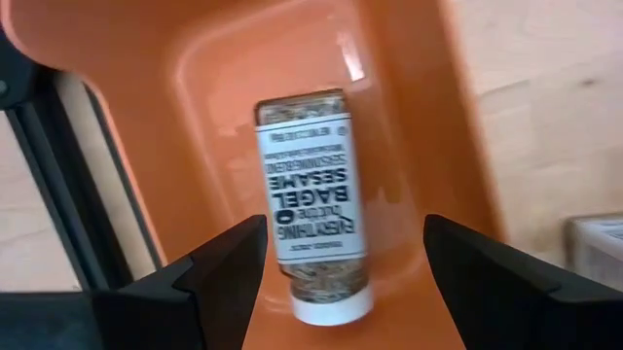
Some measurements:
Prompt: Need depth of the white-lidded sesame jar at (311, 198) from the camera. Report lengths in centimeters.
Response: approx. 13.7cm

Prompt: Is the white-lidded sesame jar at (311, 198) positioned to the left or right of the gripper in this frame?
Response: left

